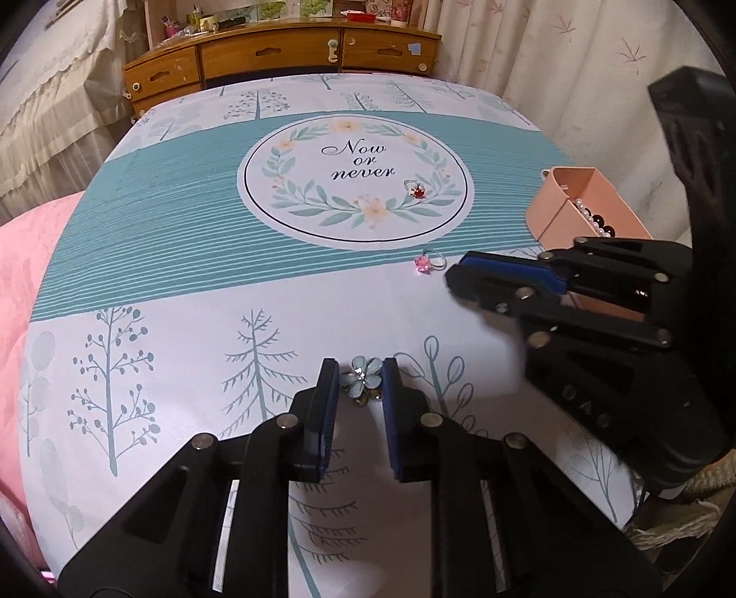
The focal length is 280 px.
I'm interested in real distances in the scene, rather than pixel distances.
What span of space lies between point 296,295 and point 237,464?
0.103m

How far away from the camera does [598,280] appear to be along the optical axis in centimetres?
9.8

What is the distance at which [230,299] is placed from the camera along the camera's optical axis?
14.9 cm

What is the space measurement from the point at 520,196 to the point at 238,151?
27.4 centimetres

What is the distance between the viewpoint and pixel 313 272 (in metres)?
0.163

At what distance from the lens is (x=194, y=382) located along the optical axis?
0.399ft

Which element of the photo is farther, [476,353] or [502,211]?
[502,211]

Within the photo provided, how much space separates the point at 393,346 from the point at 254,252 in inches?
4.02

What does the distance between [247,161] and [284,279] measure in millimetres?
139

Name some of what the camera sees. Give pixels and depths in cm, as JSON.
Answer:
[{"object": "blue flower brooch", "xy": [364, 370], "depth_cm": 13.0}, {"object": "bed", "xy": [184, 295], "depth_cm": 14.7}]

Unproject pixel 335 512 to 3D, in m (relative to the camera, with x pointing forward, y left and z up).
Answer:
(0.097, 0.012, -0.100)

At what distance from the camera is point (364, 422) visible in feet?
0.399

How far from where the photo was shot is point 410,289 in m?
0.163

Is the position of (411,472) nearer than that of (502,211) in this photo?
Yes

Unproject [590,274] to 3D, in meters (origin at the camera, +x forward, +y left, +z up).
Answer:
(0.101, -0.109, 0.007)

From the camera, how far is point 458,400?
130 millimetres

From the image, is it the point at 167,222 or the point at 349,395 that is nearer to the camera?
the point at 349,395

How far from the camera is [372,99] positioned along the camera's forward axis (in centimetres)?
32.3
